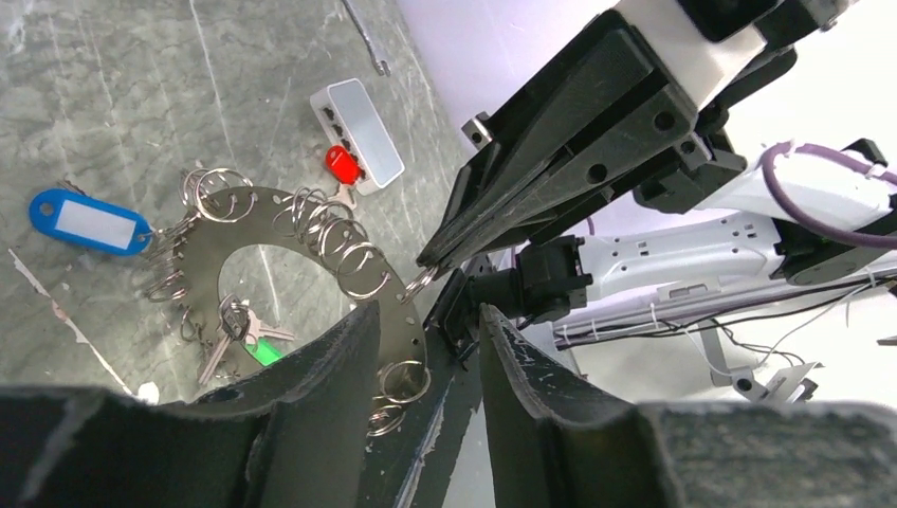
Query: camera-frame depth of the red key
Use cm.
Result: The red key sits about 40.2 cm away.
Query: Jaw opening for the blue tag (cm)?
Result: 2.3 cm
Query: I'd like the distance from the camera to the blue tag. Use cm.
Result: It's about 20.8 cm away.
